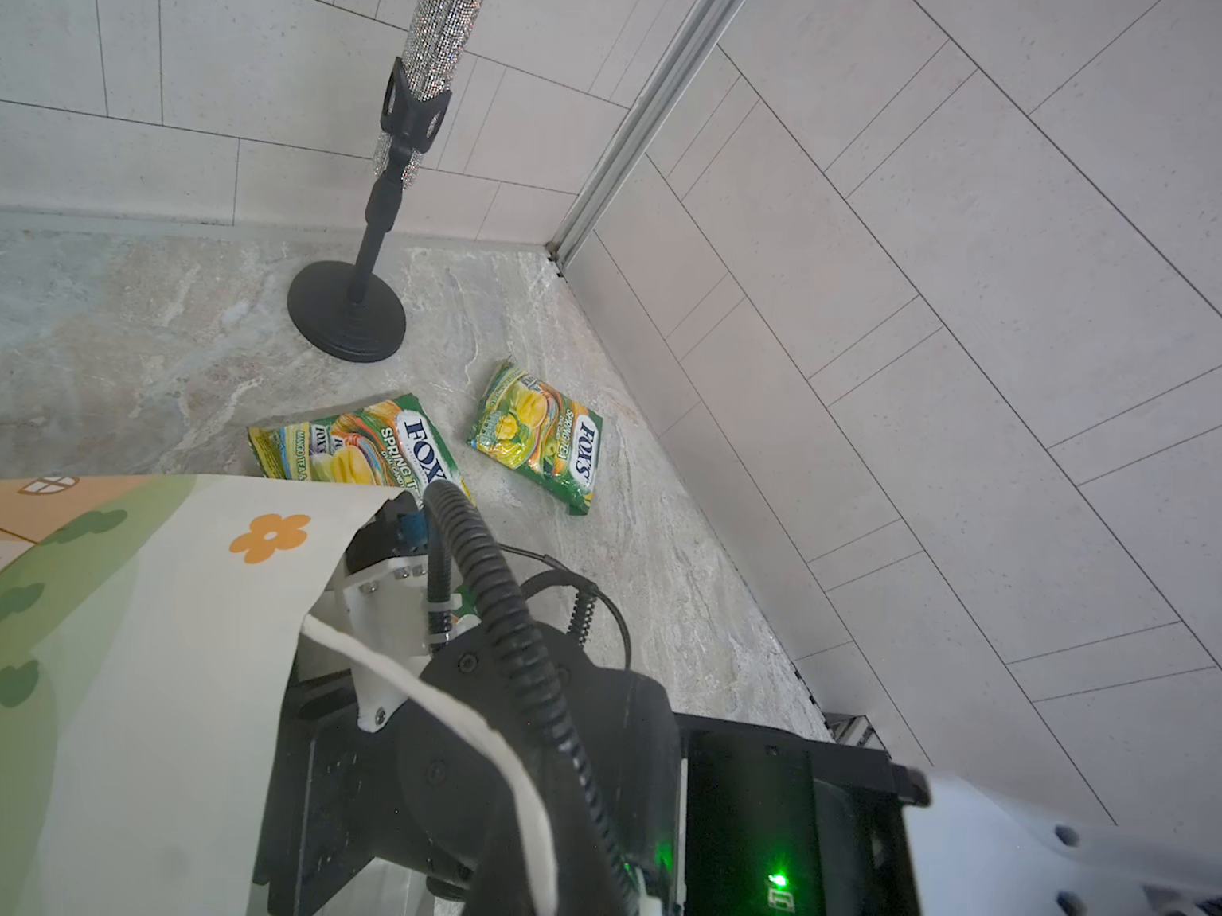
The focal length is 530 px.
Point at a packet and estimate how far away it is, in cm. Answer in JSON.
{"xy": [536, 430], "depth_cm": 57.4}
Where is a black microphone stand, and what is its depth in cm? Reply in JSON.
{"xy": [345, 304], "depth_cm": 52.2}
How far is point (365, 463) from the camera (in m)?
0.446
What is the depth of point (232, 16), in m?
0.405
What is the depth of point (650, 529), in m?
0.601
